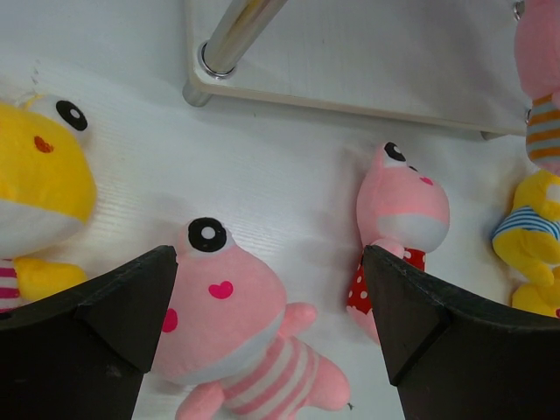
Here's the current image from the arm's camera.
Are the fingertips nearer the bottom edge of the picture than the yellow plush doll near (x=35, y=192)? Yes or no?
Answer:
Yes
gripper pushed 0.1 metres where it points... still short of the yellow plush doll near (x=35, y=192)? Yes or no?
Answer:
No
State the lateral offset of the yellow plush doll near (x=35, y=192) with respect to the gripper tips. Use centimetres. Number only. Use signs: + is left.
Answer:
13.4
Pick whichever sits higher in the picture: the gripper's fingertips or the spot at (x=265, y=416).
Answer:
The gripper's fingertips
